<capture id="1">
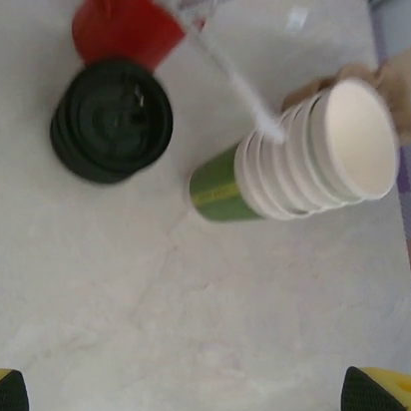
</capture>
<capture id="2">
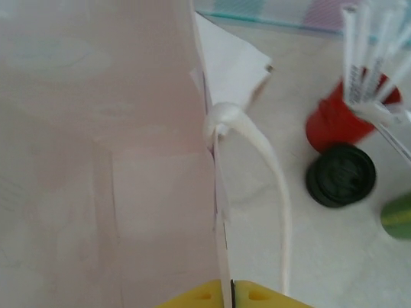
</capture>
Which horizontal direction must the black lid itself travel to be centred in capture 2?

left

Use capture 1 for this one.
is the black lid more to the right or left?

left

